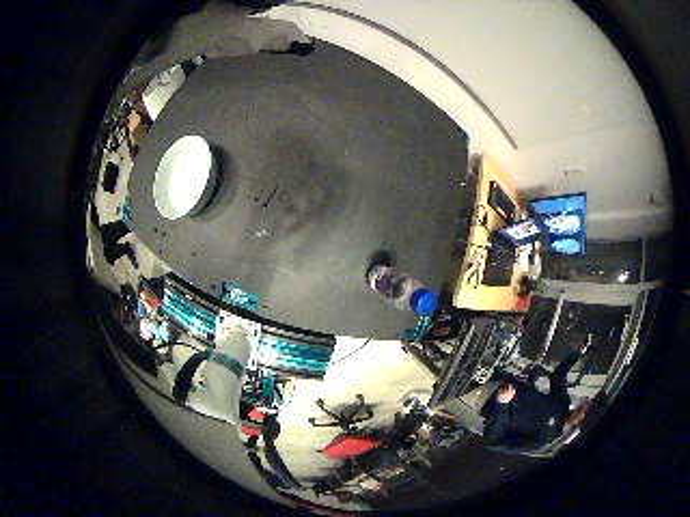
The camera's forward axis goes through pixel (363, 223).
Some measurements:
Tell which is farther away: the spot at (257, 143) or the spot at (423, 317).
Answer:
That would be the spot at (423, 317).
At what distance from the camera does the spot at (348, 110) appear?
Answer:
The spot at (348, 110) sits about 44.7 cm away.
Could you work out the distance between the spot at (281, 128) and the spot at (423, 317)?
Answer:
Around 70.8 cm, point to point.
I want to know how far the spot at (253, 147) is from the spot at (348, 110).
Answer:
approx 29.6 cm
